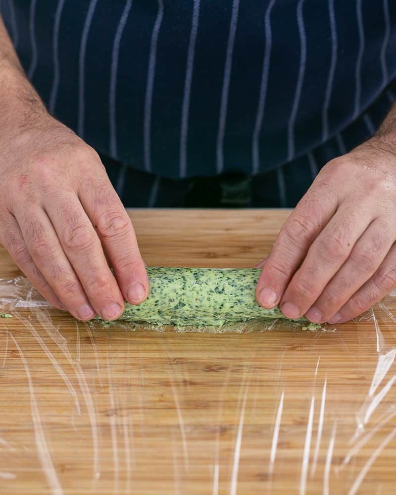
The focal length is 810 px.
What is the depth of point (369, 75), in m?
0.591
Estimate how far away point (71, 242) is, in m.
0.446
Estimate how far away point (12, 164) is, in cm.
47.5
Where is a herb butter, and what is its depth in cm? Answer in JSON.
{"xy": [199, 298], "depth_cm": 47.5}
